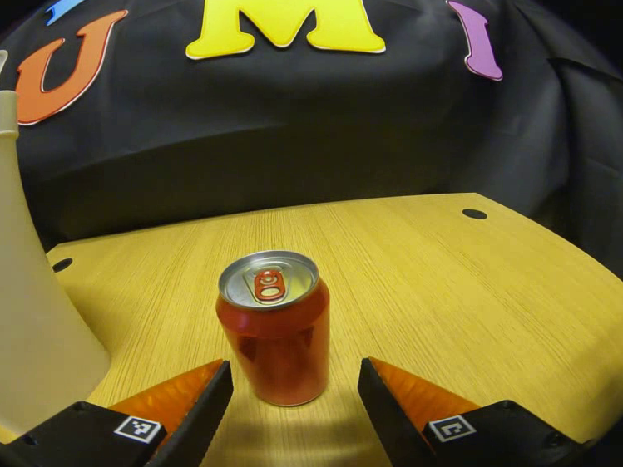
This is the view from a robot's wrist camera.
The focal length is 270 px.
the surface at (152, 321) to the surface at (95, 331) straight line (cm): 8.5
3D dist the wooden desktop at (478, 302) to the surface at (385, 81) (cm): 42.8
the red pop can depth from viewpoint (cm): 11.8
